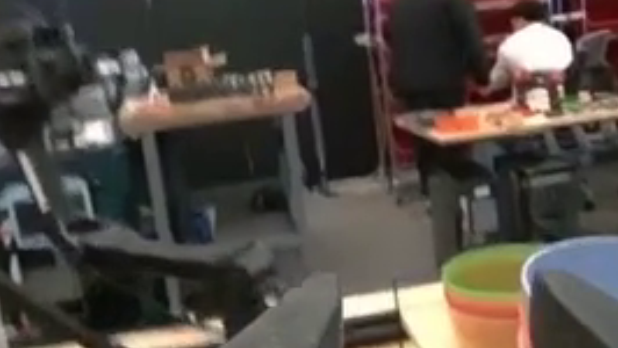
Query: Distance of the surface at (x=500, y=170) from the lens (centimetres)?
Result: 338.1
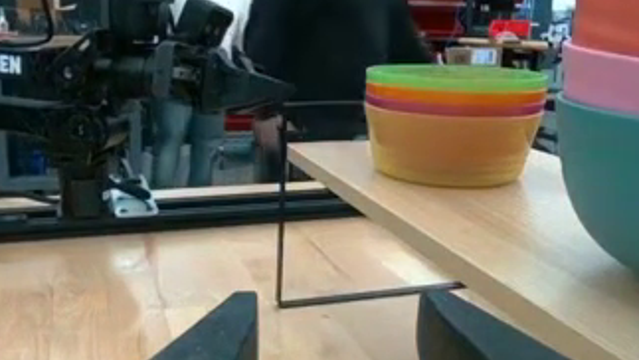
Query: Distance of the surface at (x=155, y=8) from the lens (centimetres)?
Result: 65.2
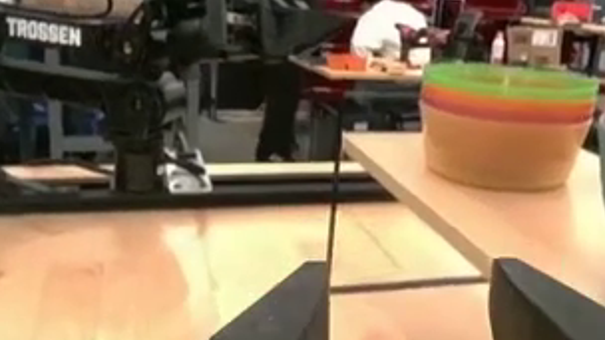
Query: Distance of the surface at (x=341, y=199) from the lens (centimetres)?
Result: 81.3
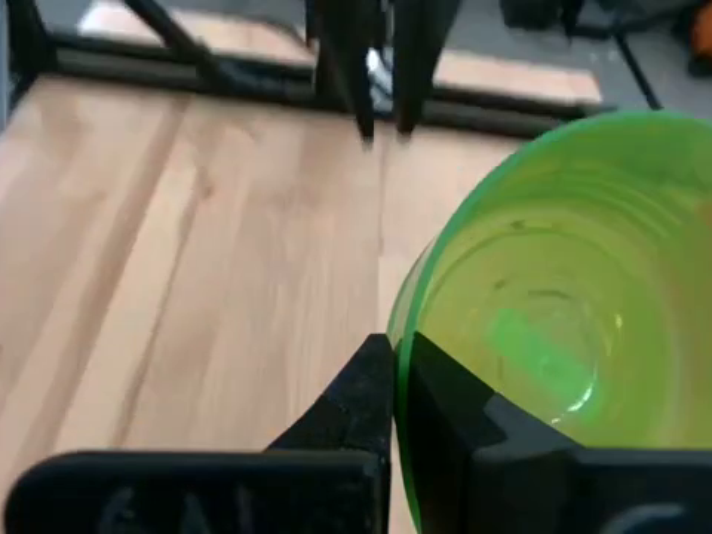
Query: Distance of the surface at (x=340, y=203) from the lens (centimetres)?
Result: 51.3
